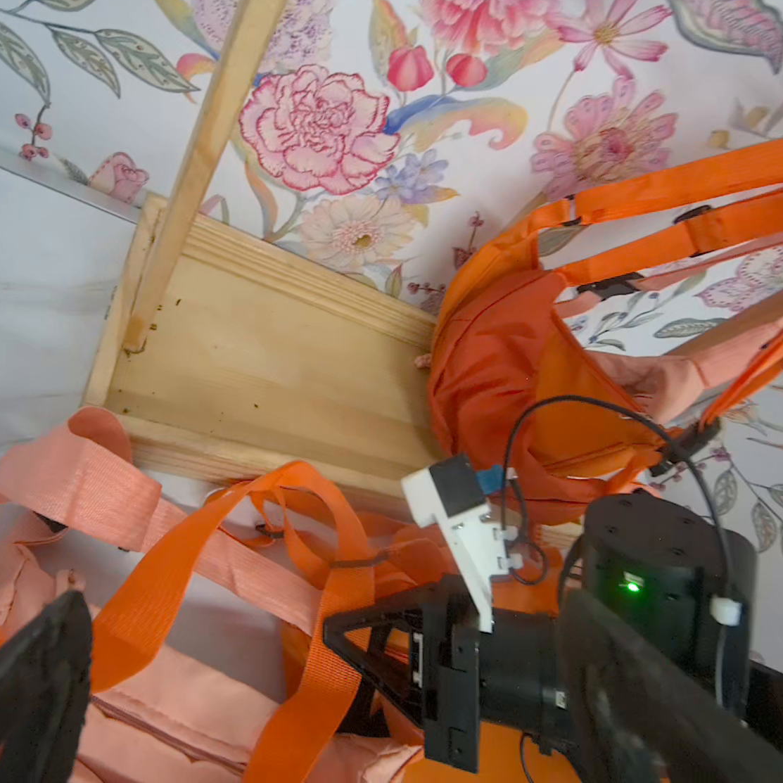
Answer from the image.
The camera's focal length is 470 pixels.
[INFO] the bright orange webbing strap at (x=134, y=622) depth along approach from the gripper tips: 85 mm
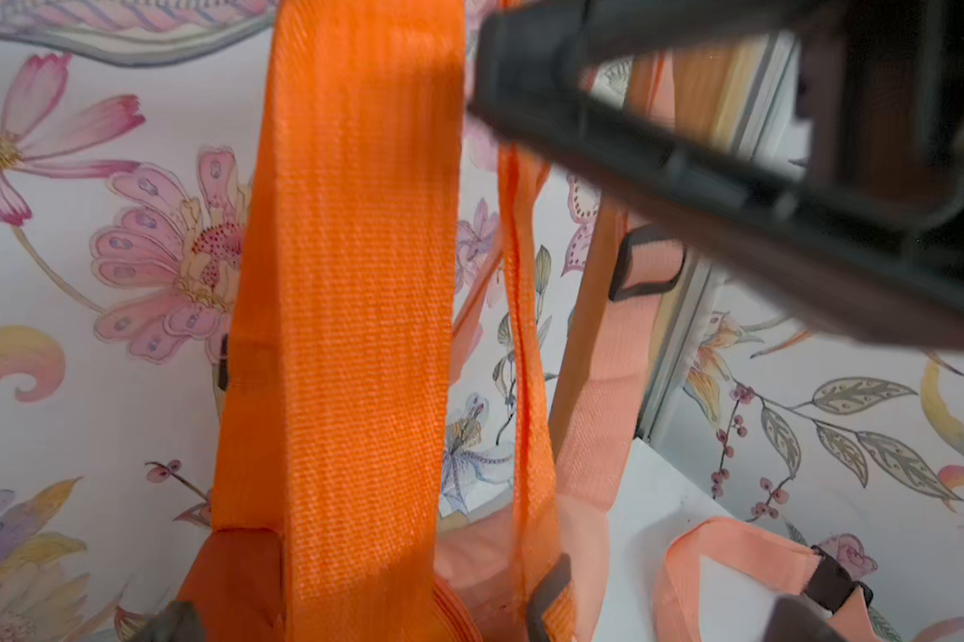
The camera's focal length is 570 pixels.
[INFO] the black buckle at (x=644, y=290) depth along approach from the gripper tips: 153 mm
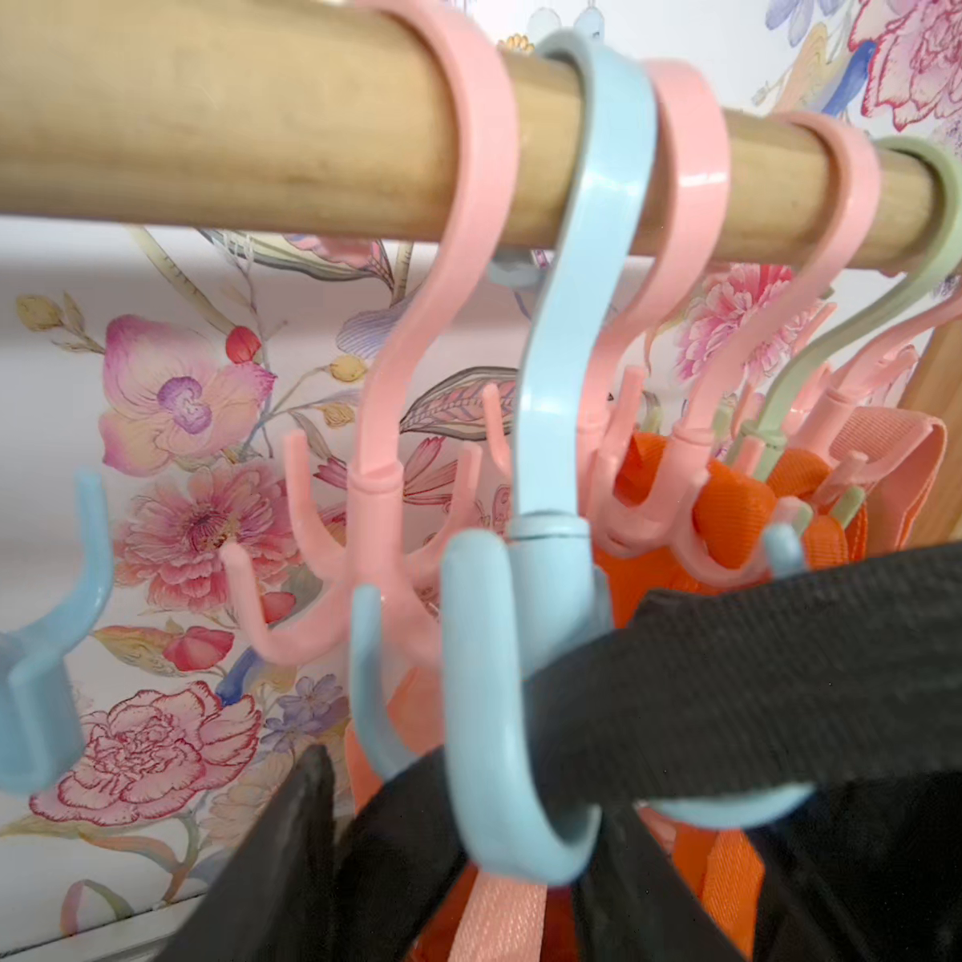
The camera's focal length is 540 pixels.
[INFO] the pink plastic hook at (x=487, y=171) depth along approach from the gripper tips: 19 mm
